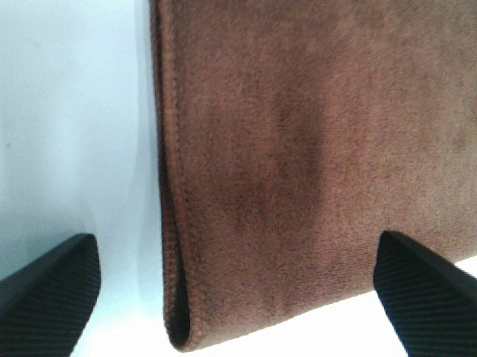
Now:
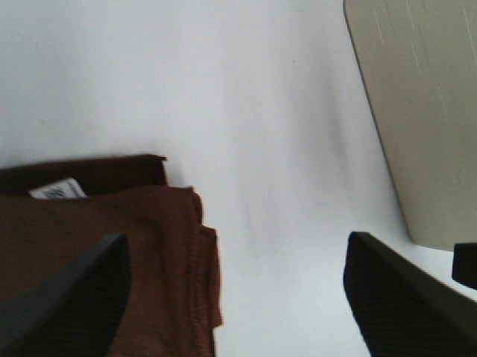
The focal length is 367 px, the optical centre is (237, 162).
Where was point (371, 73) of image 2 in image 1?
out of view
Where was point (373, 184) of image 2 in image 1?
out of view
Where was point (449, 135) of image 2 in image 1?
out of view
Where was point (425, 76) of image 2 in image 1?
out of view
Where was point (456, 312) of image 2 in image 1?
on the gripper
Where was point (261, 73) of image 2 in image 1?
out of view
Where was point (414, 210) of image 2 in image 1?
out of view
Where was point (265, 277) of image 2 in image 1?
out of view
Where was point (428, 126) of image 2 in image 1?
out of view
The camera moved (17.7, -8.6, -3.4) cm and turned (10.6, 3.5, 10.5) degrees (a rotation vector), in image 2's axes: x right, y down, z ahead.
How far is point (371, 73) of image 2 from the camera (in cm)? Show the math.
In image 1: out of view, so can't triangulate
Estimated depth: about 39.1 cm
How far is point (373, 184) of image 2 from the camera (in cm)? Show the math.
In image 1: out of view, so can't triangulate
Estimated depth: about 40.0 cm
